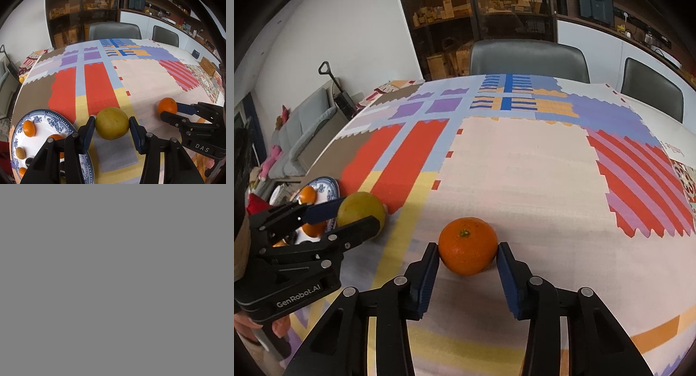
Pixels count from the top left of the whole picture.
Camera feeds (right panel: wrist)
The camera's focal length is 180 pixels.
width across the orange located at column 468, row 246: 3.9 centimeters.
